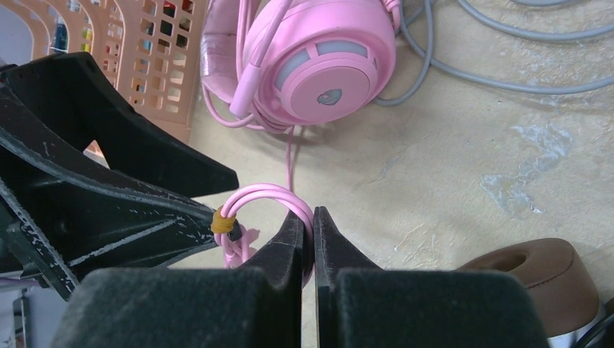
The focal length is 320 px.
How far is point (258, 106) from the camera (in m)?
0.223
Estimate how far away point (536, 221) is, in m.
0.190
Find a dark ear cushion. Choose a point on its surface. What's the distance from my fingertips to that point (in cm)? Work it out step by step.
Where the fingertips would meet: pixel (309, 211), depth ≈ 15.0 cm
Dark ear cushion: pixel (542, 261), depth ≈ 14.3 cm
Forward = object depth − fingertip depth = 14.3 − 15.0 = -0.7 cm
Right of the fingertips ≈ 10.8 cm
Down from the fingertips ≈ 2.3 cm
Total distance = √(forward² + right² + down²) = √((-0.7)² + 10.8² + 2.3²) = 11.1 cm
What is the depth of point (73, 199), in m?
0.140
